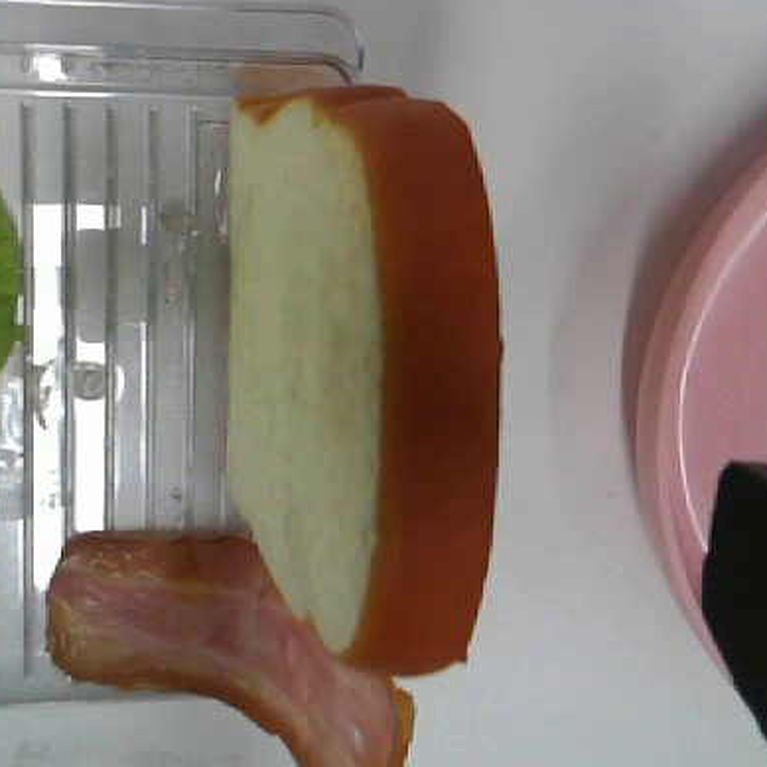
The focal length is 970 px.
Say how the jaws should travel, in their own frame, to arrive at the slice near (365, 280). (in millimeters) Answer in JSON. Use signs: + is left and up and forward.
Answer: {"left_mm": -8, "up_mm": 20, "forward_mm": 36}
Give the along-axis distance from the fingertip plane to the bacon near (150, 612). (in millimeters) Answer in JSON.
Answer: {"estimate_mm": 123}
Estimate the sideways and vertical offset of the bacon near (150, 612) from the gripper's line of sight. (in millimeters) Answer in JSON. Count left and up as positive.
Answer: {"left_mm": 46, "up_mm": -112}
